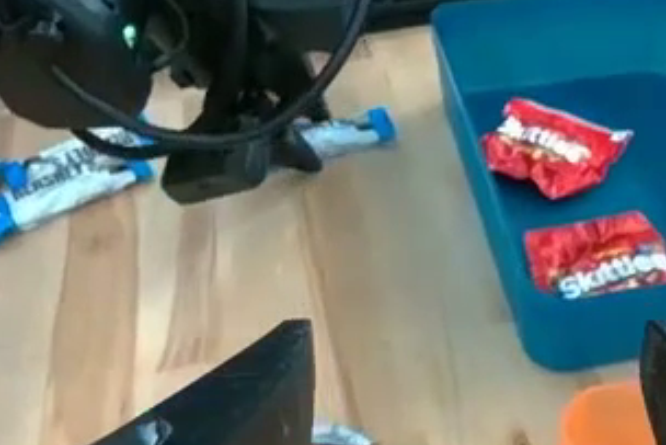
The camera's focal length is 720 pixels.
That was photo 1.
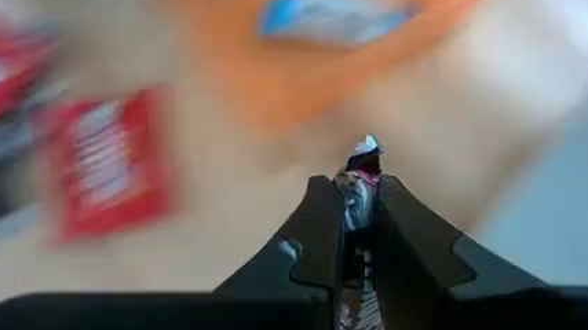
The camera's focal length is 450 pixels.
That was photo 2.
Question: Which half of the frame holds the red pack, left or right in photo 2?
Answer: Left

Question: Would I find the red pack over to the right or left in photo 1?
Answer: Right

